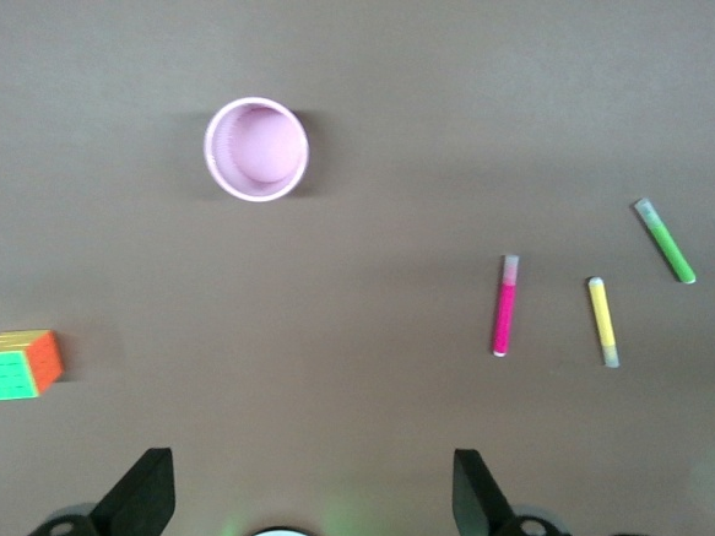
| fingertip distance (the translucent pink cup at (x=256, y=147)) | 42.0 centimeters |
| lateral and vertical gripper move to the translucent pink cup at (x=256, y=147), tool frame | left by 8.3 centimeters; up by 19.4 centimeters |
